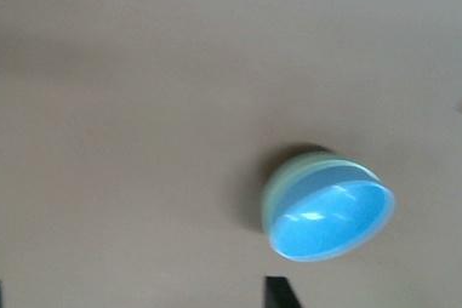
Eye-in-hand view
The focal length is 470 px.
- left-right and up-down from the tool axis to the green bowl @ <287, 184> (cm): right 13.9 and down 4.4
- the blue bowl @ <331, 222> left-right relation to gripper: right
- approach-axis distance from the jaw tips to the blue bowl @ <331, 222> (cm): 36.9
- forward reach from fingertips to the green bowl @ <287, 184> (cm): 32.8
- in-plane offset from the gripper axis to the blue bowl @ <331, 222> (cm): right 20.2 and down 9.8
